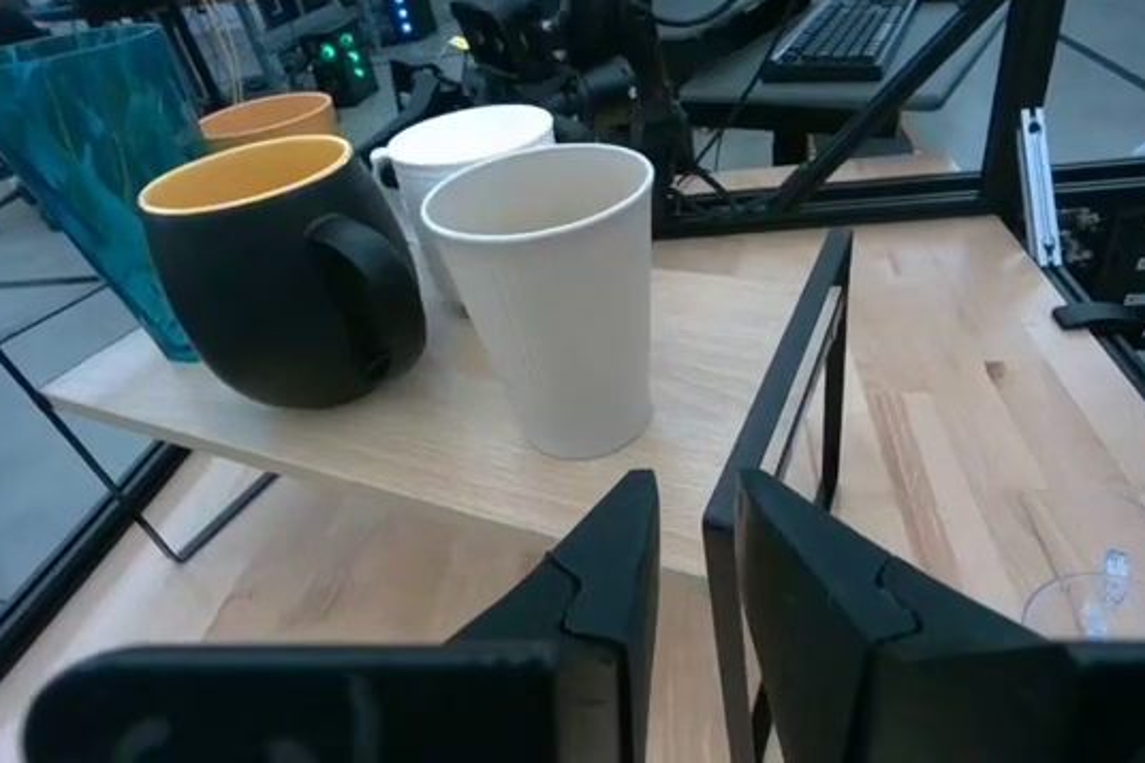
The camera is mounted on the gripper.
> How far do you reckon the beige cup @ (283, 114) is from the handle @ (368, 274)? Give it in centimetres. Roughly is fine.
22
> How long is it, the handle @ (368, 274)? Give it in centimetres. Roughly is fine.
6
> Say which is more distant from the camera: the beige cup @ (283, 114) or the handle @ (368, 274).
beige cup
